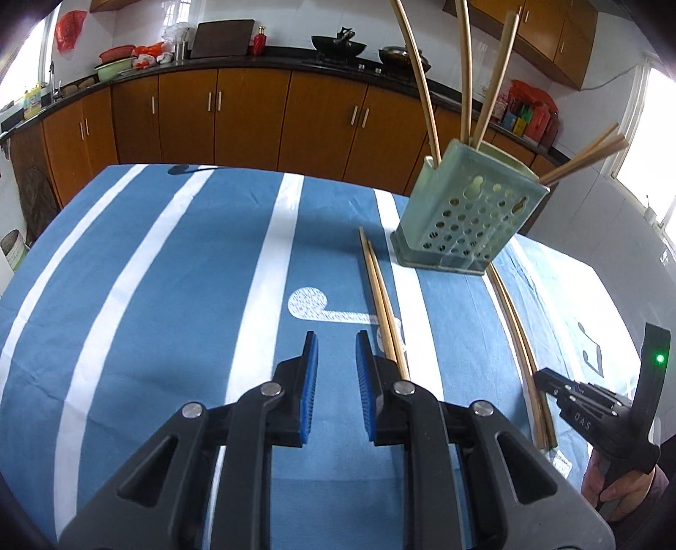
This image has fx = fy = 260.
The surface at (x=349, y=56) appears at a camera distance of 40.6 inches.
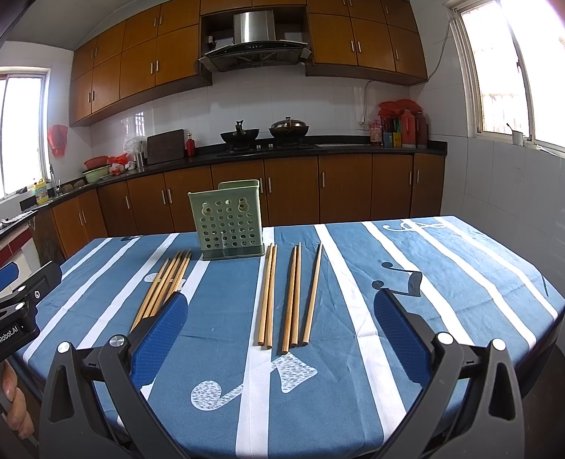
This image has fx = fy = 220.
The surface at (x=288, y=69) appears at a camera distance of 66.0 inches.
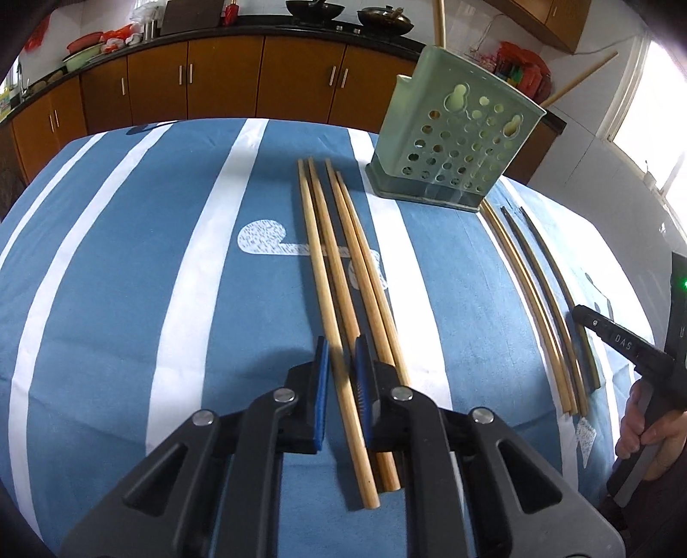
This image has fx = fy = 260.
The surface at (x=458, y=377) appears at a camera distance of 5.4 inches.
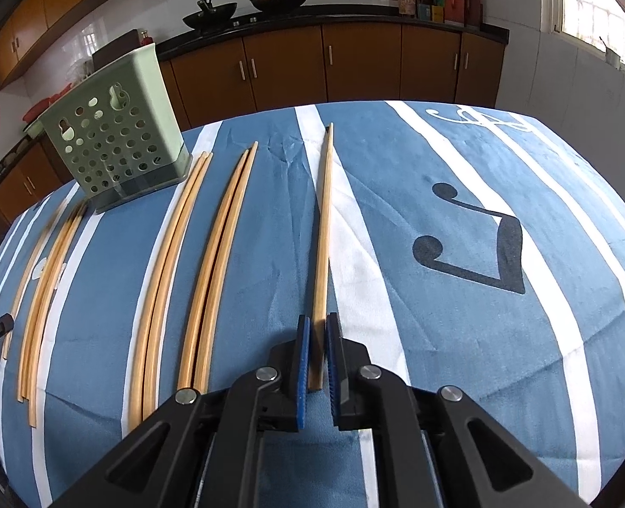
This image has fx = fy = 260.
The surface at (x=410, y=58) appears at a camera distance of 40.2 inches.
